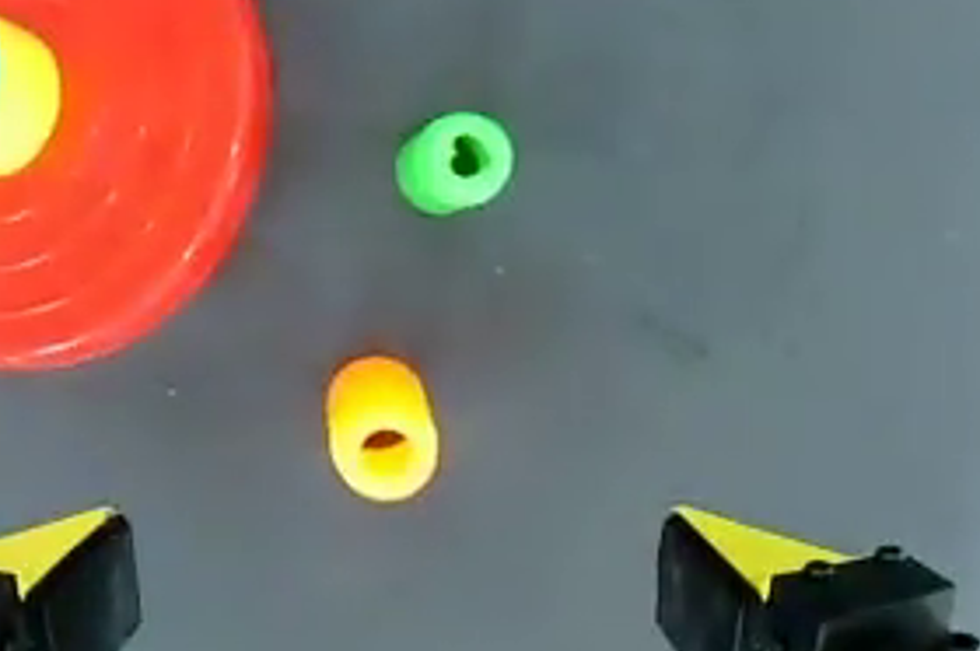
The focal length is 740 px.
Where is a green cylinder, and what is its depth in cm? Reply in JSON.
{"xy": [456, 162], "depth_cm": 19.7}
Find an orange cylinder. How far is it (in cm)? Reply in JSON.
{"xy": [379, 407], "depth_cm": 19.1}
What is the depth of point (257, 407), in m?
0.237
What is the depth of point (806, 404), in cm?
26.1
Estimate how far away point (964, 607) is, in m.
0.284
